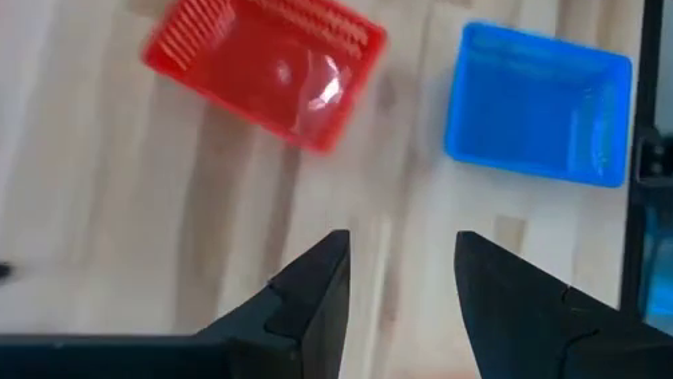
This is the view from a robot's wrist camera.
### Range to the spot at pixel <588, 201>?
403 mm.

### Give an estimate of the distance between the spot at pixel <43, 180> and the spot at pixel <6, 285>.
85 mm.

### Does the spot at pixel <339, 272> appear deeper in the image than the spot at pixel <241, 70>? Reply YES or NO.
NO.

